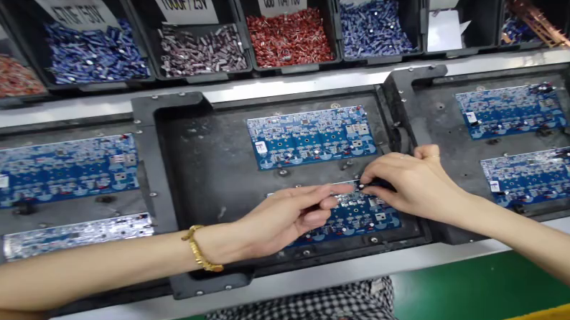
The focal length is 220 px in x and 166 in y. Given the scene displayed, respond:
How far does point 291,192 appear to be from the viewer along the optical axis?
234 millimetres

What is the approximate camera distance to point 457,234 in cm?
21.7

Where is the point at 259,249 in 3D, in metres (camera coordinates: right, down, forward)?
(-0.023, 0.106, 0.190)

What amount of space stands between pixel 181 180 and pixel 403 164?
10.46 inches

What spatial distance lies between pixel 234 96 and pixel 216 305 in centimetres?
35.0

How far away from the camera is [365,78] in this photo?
1.082 ft

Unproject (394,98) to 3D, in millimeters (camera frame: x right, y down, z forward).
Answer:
(142, -104, 295)

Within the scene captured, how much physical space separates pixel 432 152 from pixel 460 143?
0.113 meters

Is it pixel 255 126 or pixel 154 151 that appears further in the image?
pixel 255 126

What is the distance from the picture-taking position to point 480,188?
10.85 inches

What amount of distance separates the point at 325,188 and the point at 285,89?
0.645 feet

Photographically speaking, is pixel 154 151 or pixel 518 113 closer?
pixel 154 151

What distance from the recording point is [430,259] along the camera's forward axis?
0.250m

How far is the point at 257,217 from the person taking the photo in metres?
0.195

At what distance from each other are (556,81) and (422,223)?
37.3cm

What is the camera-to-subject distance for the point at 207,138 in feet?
1.048

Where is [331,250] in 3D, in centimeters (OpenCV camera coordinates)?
(5.9, 15.3, 26.0)

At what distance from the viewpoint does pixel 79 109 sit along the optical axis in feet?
1.105

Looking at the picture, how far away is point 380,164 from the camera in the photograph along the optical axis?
0.240 meters

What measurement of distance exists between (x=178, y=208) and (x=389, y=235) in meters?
0.274
